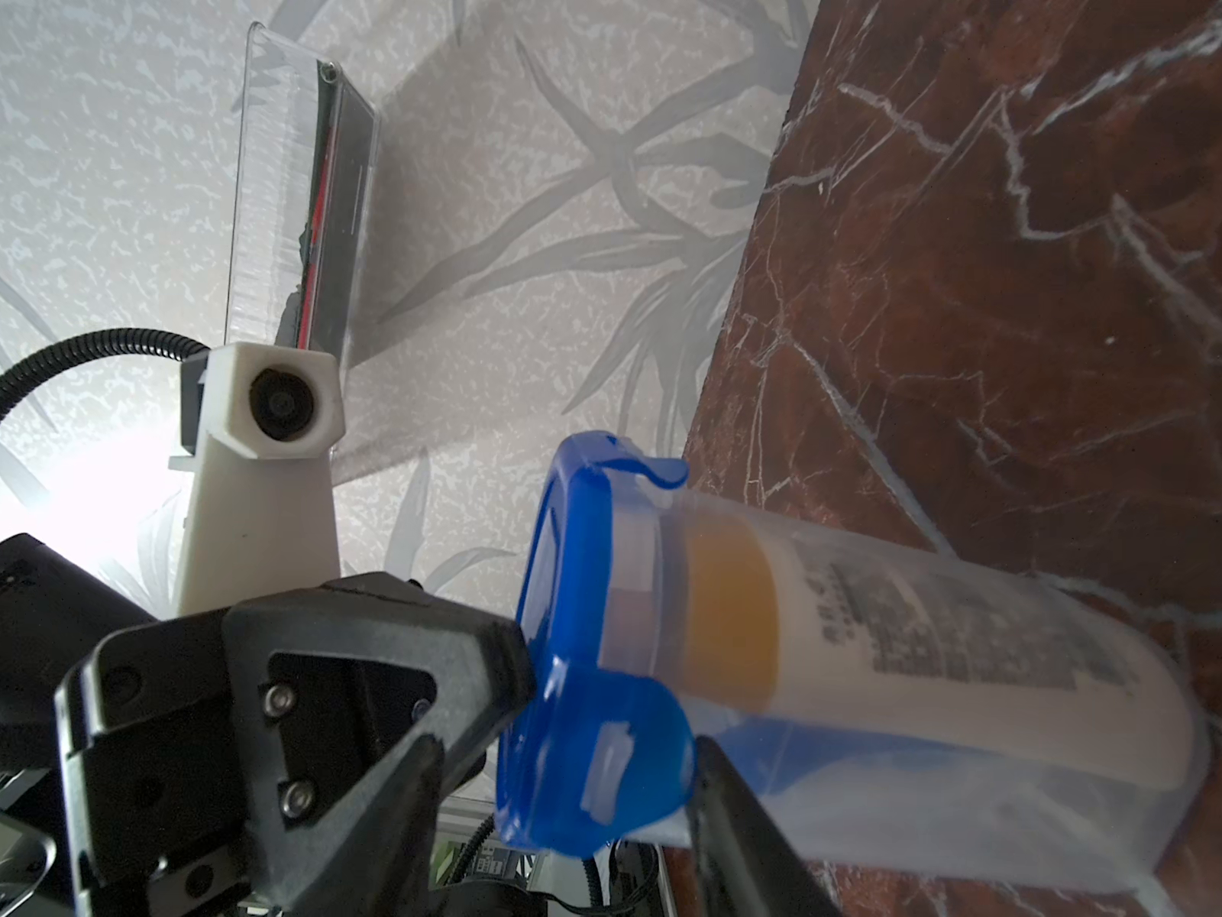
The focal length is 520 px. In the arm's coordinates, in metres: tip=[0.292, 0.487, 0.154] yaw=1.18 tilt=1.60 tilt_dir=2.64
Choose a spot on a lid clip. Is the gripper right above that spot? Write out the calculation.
Lid clip: at (626, 738)
Where the gripper would land: (583, 760)
Gap right in the picture ≈ 0.006 m
Gap up in the picture ≈ 0.000 m
Picture right, in the arm's axes = (cos(yaw), sin(yaw)) = (cos(1.18), sin(1.18)) = (0.381, 0.925)
Picture up, in the arm's axes = (-sin(yaw), cos(yaw)) = (-0.925, 0.381)
Move = gap right × picture right + gap up × picture up = 0.006 × (0.381, 0.925) + 0.000 × (-0.925, 0.381) = (0.002, 0.006) m
New position = tip + move = (0.292, 0.487) + (0.002, 0.006) = (0.294, 0.493) m
Distance to move = √(0.002² + 0.006²) = 0.006 m
Lined up (within 0.02 m)? 0.006 < 0.02, so yes
